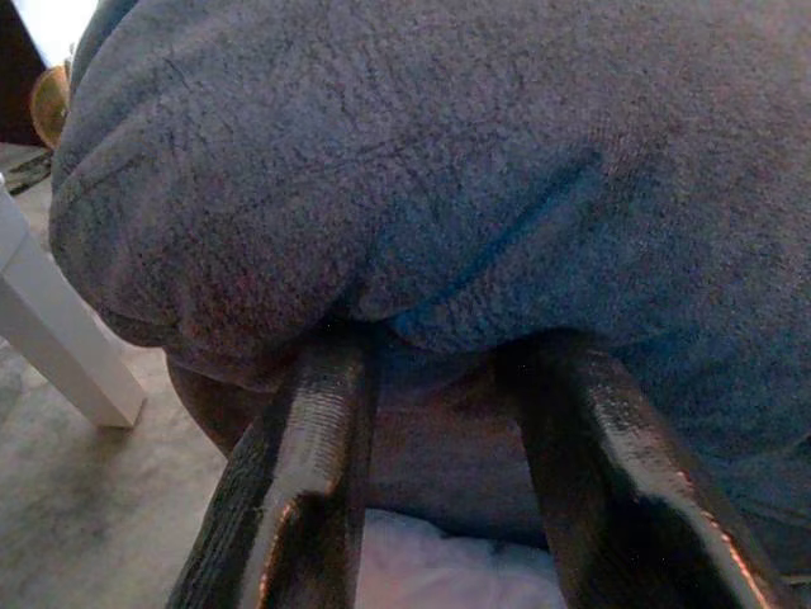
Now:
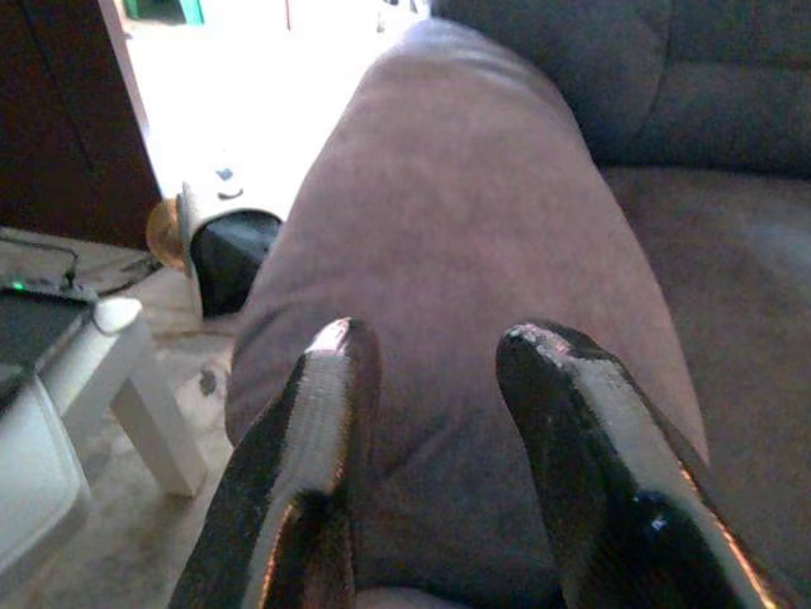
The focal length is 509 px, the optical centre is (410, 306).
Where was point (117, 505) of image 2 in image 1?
[37, 445]
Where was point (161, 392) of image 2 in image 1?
[62, 301]
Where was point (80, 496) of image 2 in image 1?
out of view
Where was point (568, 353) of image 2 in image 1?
on the gripper
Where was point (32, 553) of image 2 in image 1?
out of view
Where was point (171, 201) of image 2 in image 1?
[59, 70]
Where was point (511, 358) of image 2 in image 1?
on the gripper
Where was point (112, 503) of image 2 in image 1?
[30, 443]
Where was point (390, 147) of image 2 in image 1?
out of view
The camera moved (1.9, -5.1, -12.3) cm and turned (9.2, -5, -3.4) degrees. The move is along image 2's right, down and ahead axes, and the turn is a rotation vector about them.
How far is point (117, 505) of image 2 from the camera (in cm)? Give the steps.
Same point in image 1: (37, 445)
Lens distortion: small
With the camera's turn undone = (37, 445) rotated by (-9.2, 5, 3.4) degrees = (74, 505)
Shift in x = 74 - 117 = -43 px
Pixels from centre = 74 - 410 = -336 px
Depth = (focal length * move right - pixels from centre * move ahead) / shift = (509 * 1.9 - (-336) * (-12.3)) / (-43) = (967.1 - 4132.8) / (-43) = -3165.7 / (-43) = 73.6 cm
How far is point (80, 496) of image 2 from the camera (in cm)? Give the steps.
Same point in image 1: out of view, so can't triangulate
Depth ≈ 36.5 cm
